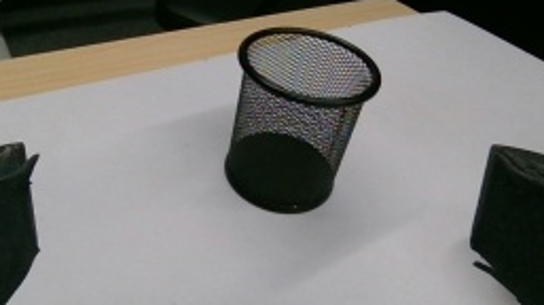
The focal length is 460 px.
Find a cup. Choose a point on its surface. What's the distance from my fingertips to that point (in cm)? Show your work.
Where the fingertips would meet: pixel (264, 169), depth ≈ 11.2 cm
Cup: pixel (310, 83), depth ≈ 33.7 cm
Forward = object depth - fingertip depth = 33.7 - 11.2 = 22.5 cm
Right of the fingertips ≈ 5.3 cm
Down from the fingertips ≈ -5.9 cm
Straight-line distance = sqrt(forward^2 + right^2 + down^2) = sqrt(22.5^2 + 5.3^2 + (-5.9)^2) = 23.9 cm
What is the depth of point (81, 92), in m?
0.399
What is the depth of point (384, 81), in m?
0.475
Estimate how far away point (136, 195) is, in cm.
31.8
